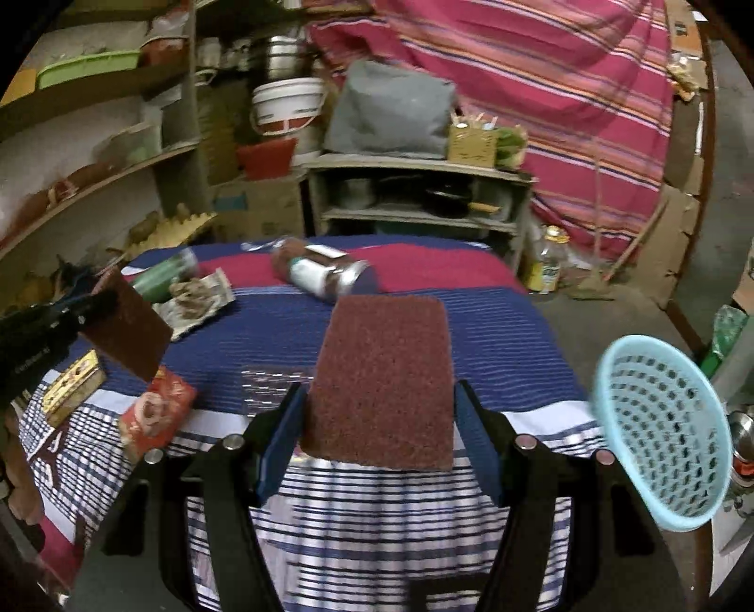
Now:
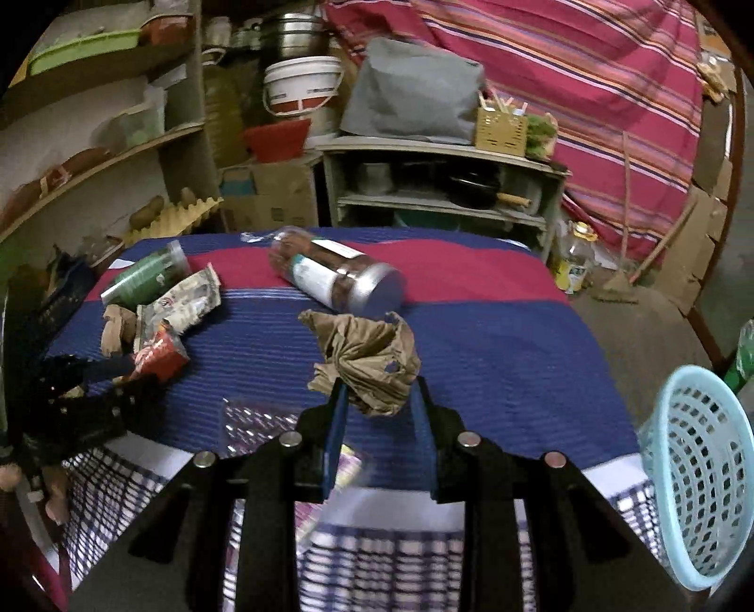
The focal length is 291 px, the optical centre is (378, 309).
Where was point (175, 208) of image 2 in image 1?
[170, 222]
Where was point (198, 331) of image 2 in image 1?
[213, 322]
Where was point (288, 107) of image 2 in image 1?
[275, 126]
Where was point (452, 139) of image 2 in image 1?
[427, 154]
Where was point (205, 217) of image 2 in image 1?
[199, 231]
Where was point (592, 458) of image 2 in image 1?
[535, 401]
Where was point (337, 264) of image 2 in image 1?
[326, 263]
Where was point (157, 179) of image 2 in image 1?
[153, 195]
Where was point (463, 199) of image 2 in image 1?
[437, 209]
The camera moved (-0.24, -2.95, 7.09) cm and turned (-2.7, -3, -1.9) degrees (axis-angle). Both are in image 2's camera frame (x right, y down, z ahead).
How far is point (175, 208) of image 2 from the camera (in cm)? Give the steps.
In image 1: (170, 222)
Lens distortion: too large to triangulate
Depth ≈ 78.1 cm
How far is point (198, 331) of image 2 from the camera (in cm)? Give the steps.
In image 1: (213, 322)
Lens distortion: too large to triangulate
Depth ≈ 26.0 cm
